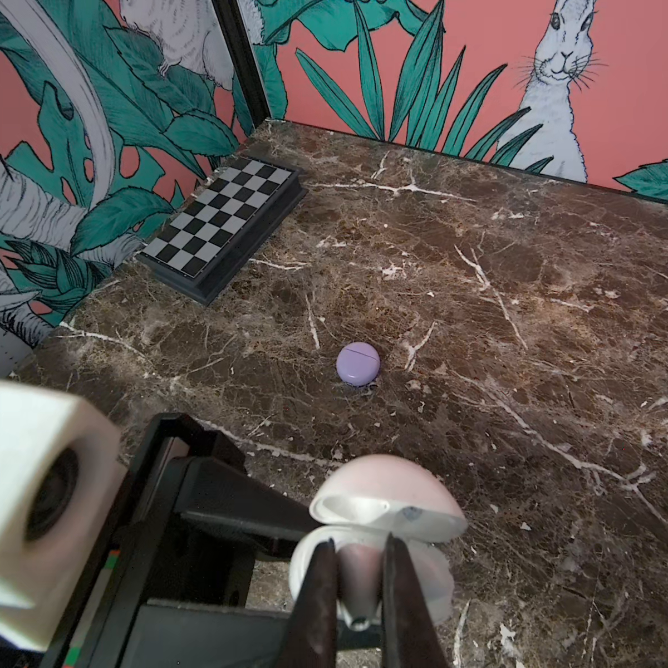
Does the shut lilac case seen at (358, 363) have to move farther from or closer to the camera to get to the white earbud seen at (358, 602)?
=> closer
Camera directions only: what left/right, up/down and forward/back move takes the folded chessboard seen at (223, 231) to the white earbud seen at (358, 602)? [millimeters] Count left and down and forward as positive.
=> -190, +217, -439
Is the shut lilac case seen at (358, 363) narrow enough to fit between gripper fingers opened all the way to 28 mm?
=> No
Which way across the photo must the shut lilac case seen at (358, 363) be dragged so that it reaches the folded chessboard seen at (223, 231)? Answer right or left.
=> left
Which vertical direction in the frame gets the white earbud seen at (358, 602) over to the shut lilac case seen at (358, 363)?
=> up
